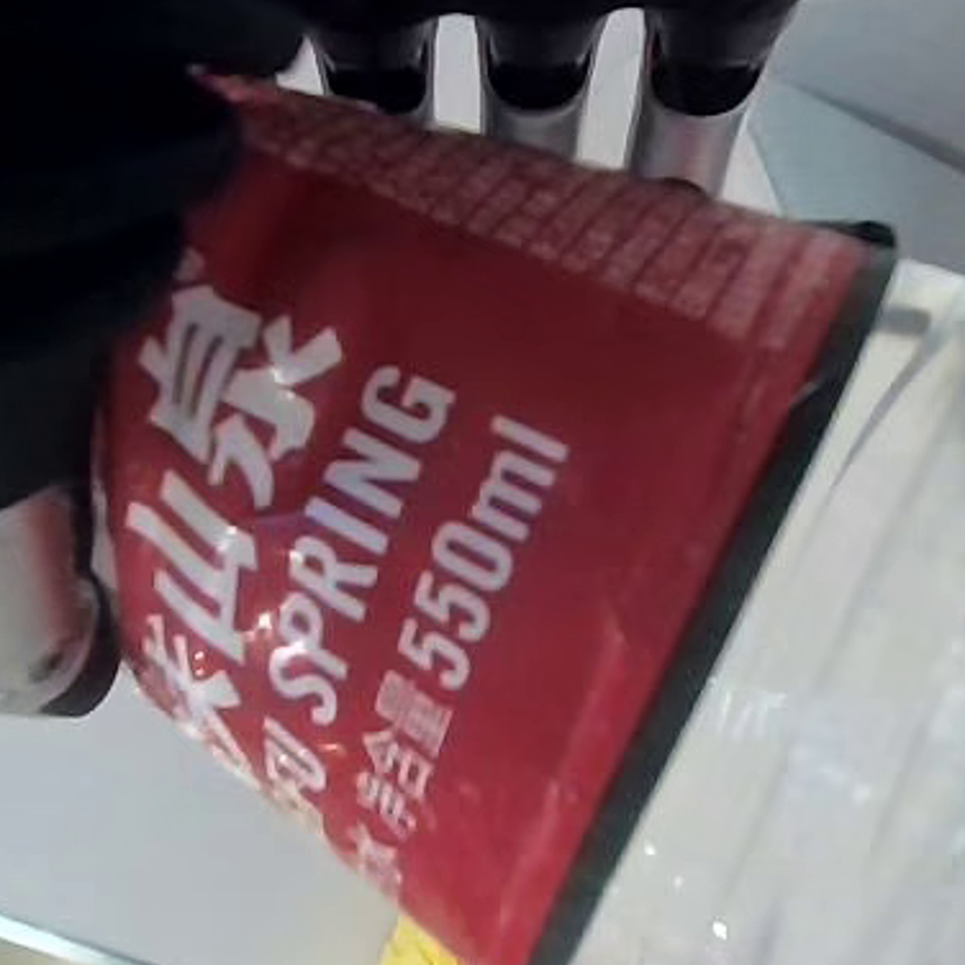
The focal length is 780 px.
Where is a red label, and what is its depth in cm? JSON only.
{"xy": [445, 414], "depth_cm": 6.7}
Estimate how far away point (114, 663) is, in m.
0.094
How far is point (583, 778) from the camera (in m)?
0.063
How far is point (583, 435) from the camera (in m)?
0.064
